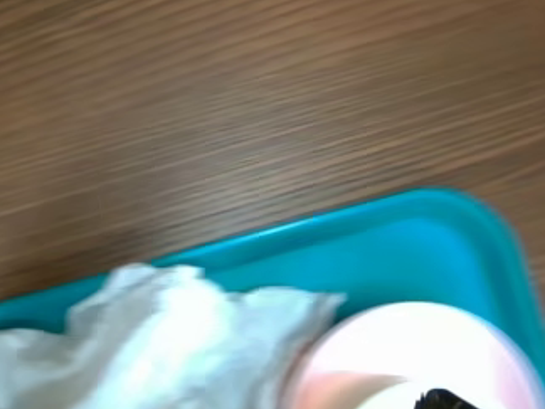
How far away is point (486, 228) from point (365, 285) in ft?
0.227

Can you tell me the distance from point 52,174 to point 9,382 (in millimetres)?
107

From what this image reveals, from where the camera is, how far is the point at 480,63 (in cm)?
33.3

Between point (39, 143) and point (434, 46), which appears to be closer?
point (39, 143)

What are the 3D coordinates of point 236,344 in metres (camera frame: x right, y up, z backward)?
(-0.018, -0.067, -0.259)

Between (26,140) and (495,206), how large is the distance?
261 mm

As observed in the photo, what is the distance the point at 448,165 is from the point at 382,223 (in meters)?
0.055

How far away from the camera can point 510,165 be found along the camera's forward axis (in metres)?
0.328

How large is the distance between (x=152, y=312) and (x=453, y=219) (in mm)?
165

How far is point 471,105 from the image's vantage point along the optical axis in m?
0.329

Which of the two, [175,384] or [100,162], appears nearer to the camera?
[175,384]

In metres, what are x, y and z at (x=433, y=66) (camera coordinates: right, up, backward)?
(0.091, 0.079, -0.328)

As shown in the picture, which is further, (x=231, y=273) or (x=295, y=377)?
(x=231, y=273)

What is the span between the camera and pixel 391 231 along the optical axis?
30.2cm

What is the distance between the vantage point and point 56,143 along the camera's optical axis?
28.1cm

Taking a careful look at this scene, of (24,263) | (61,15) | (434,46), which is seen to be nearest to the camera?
(24,263)

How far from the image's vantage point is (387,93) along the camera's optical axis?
32.0 centimetres

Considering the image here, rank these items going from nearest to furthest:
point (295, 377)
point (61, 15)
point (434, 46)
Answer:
point (295, 377), point (61, 15), point (434, 46)

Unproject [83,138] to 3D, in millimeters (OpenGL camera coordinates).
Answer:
(-101, 35, -284)

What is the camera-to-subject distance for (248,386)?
257 millimetres

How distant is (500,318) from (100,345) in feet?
0.685

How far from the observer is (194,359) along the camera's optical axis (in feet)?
0.831

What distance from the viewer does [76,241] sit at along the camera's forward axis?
27.5 cm
